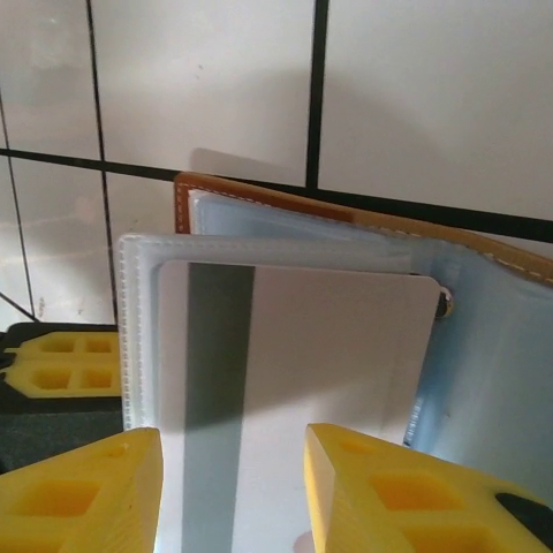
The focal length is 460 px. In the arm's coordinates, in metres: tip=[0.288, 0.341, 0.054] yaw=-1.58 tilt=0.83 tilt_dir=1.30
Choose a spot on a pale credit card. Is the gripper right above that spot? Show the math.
Pale credit card: at (317, 345)
Spot straight below the gripper: (241, 444)
Gap right in the picture ≈ 0.011 m
Gap up in the picture ≈ 0.022 m
Picture right, in the arm's axes = (cos(yaw), sin(yaw)) = (cos(-1.58), sin(-1.58)) = (-0.009, -1.000)
Picture up, in the arm's axes = (-sin(yaw), cos(yaw)) = (1.000, -0.009)
Move = gap right × picture right + gap up × picture up = 0.011 × (-0.009, -1.000) + 0.022 × (1.000, -0.009) = (0.022, -0.011) m
New position = tip + move = (0.288, 0.341) + (0.022, -0.011) = (0.310, 0.330) m
Length of the move = √(0.022² + (-0.011)²) = 0.025 m
Lined up (within 0.02 m)? 0.025 ≥ 0.02, so no
